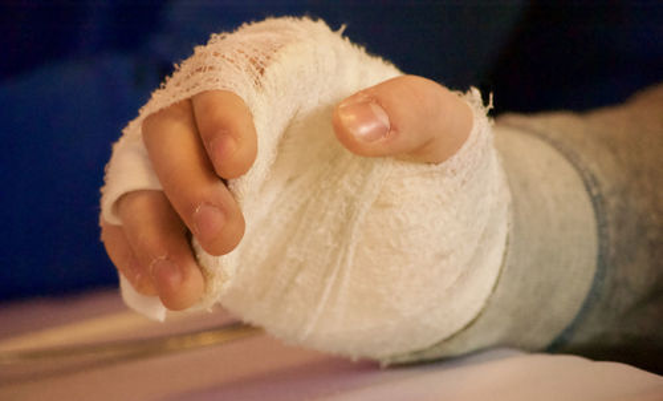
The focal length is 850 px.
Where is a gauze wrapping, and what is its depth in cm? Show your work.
Pixel: (333, 202)
Endpoints: (178, 71), (472, 318)
Apparent span = √((472 - 178)² + (318 - 71)²) = 384 px
Physical span ≈ 10.5 cm
Distance = focal length · physical span / apparent span = 850 · 10.5 / 384 = 23.2 cm
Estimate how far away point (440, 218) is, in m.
0.234
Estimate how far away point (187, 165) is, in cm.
19.1
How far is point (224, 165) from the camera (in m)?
0.184
